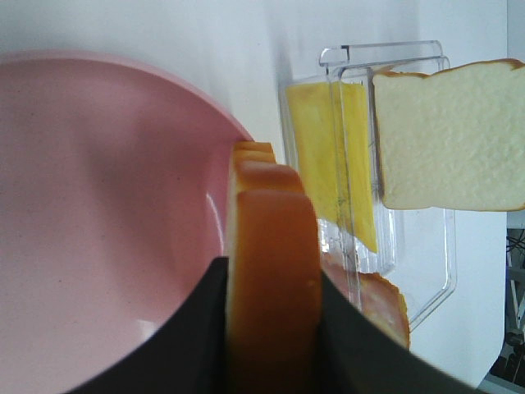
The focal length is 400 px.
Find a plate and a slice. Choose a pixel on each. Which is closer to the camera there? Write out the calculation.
Plate: pixel (116, 148), depth ≈ 18.3 cm
Slice: pixel (451, 125), depth ≈ 28.6 cm
Comparison: 18.3 < 28.6
Closer to the camera: plate
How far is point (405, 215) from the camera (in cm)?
37.4
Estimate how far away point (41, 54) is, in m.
0.137
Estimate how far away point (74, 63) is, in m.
0.147
